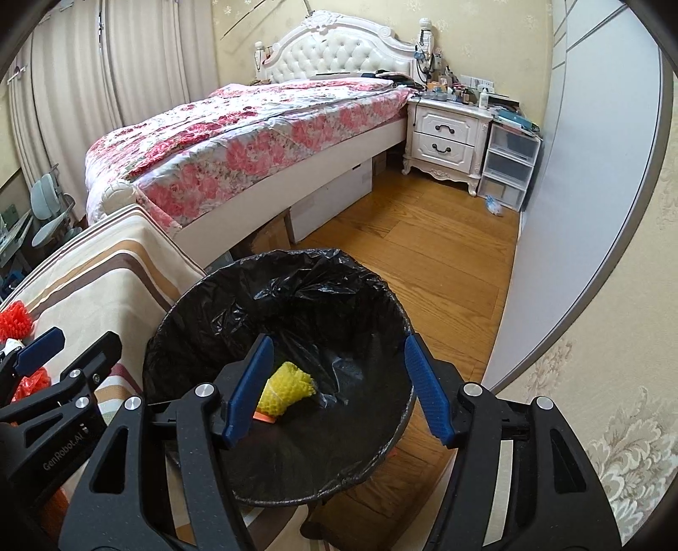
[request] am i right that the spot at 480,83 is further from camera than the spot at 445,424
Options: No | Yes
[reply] Yes
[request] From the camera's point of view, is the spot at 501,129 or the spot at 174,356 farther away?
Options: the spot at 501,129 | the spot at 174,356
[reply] the spot at 501,129
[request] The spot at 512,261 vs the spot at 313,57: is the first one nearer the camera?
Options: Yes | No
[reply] Yes
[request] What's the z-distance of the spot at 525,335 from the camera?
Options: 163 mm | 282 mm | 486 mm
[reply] 486 mm
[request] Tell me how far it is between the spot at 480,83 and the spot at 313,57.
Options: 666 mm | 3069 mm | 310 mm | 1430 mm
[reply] 1430 mm
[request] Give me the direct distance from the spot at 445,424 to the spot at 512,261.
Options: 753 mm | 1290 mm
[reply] 1290 mm
